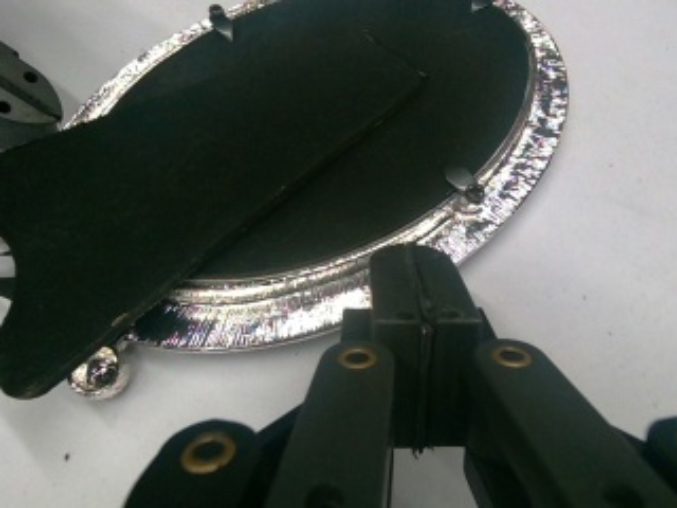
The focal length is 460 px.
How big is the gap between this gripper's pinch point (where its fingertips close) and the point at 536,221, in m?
0.046

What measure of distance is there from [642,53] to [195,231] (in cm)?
17.3

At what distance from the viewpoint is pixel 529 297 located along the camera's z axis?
115mm

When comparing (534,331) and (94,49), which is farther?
(94,49)

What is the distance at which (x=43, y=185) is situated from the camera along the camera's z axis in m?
0.115

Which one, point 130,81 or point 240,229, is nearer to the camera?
point 240,229

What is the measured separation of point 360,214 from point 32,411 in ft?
0.281

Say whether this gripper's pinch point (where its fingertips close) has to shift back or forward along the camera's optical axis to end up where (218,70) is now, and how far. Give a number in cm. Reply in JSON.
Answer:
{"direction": "forward", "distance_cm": 2.6}

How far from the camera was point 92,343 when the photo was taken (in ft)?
0.309

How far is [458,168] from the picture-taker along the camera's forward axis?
114 millimetres

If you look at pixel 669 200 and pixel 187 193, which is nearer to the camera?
pixel 187 193

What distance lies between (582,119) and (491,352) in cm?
11.6

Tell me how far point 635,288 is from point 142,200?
0.121 meters

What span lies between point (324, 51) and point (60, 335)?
0.348 ft

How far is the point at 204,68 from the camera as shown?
140mm

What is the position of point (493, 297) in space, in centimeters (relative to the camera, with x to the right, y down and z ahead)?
(4.0, 1.1, 11.6)

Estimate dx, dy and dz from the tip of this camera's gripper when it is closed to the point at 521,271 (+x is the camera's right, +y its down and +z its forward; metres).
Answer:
(0.033, -0.002, 0.007)

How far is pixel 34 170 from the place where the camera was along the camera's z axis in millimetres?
117

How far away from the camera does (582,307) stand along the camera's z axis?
0.372ft

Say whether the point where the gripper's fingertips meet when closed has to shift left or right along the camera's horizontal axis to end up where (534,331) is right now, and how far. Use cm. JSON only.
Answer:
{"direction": "right", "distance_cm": 3.3}

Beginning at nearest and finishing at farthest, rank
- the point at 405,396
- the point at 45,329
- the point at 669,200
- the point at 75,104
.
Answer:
the point at 405,396
the point at 45,329
the point at 669,200
the point at 75,104

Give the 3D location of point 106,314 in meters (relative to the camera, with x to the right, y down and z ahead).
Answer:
(-0.048, 0.012, 0.097)

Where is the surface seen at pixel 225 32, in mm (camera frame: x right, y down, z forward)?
(-37, -73, 154)

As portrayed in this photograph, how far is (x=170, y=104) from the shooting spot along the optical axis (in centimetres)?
12.0

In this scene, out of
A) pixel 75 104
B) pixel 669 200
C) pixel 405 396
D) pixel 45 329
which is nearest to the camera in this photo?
pixel 405 396

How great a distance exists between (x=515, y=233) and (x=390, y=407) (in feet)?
0.279

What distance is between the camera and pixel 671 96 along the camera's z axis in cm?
15.2
